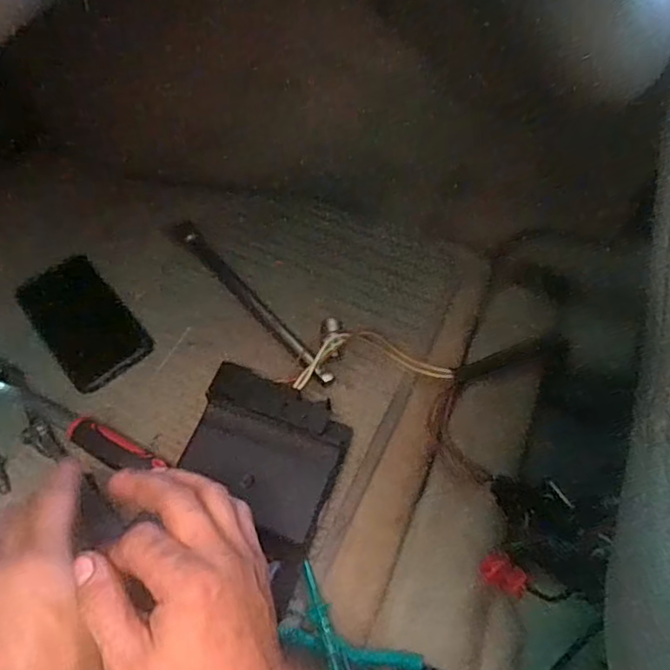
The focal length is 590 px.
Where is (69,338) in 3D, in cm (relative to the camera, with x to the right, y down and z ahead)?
(-26.2, 0.3, 59.2)

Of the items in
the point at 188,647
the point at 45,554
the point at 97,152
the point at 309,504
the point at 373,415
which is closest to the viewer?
the point at 188,647

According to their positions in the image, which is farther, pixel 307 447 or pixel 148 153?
pixel 148 153

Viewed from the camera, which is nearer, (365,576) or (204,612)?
(204,612)

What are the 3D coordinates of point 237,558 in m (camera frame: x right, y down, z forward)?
(-0.053, 0.121, 0.328)

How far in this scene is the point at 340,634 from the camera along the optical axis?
464mm

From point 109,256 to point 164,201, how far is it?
0.083 m

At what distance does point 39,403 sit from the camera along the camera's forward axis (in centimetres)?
54.9

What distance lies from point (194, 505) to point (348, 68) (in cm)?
44.6

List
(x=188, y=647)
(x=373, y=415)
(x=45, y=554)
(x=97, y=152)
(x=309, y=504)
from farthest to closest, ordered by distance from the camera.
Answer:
(x=97, y=152) → (x=373, y=415) → (x=309, y=504) → (x=45, y=554) → (x=188, y=647)

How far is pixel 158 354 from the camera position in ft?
1.917

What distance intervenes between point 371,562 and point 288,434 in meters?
0.125

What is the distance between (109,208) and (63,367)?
17.1cm

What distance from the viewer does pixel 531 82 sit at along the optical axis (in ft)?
1.675

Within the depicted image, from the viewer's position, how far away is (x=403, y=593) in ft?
1.567

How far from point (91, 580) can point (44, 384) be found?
299 mm

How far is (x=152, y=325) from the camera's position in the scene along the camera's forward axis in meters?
0.598

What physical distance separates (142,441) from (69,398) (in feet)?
0.282

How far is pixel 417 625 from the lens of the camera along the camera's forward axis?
46.8 cm

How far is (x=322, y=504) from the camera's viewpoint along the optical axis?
1.604 ft

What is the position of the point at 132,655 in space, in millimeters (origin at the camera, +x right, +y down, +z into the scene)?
(-98, 155, 295)

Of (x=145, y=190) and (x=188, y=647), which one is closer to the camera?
(x=188, y=647)

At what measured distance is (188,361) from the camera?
0.580 m
